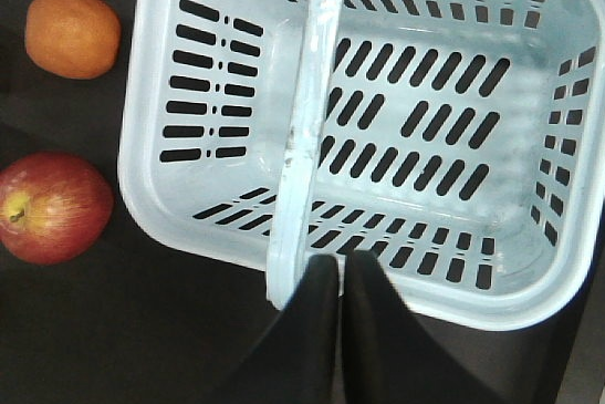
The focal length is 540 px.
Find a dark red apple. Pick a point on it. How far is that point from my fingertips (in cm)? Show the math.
Where the fingertips would meet: pixel (340, 291), depth ≈ 12.0 cm
Dark red apple: pixel (55, 198), depth ≈ 44.2 cm
Ahead = object depth - fingertip depth = 44.2 - 12.0 = 32.2 cm
Right of the fingertips ≈ -22.8 cm
Down from the fingertips ≈ 0.5 cm
Distance = √(ahead² + right² + down²) = √(32.2² + (-22.8)² + 0.5²) = 39.5 cm
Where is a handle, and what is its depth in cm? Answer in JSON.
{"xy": [299, 204], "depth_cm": 19.8}
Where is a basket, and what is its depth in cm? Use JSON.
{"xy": [416, 110], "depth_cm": 42.6}
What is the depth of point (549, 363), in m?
0.377
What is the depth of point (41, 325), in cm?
54.5
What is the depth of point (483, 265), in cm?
32.9
